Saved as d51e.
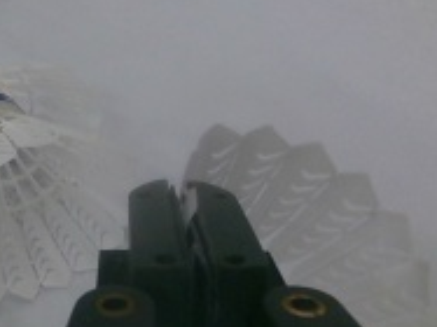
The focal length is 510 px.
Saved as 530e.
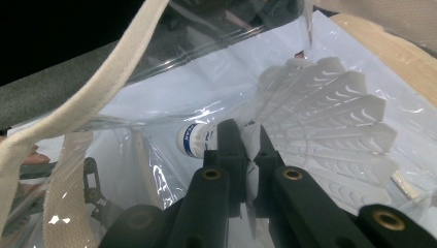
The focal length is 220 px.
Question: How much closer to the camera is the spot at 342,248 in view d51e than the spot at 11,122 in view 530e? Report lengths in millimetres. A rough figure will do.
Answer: 848 millimeters.

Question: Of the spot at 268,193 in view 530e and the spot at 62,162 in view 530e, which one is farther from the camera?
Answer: The spot at 62,162 in view 530e.

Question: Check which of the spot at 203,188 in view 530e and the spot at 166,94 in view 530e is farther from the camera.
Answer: The spot at 166,94 in view 530e.

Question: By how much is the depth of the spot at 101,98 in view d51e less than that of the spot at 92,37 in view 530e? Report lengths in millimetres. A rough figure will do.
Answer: 893 millimeters.

